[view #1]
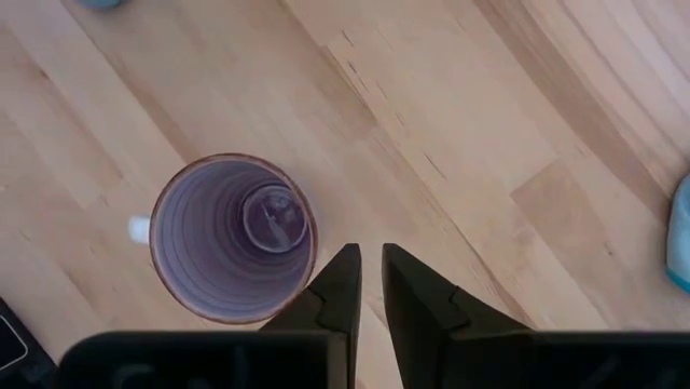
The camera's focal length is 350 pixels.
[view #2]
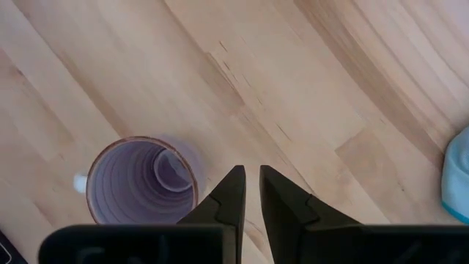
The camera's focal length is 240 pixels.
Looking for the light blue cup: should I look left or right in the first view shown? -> right
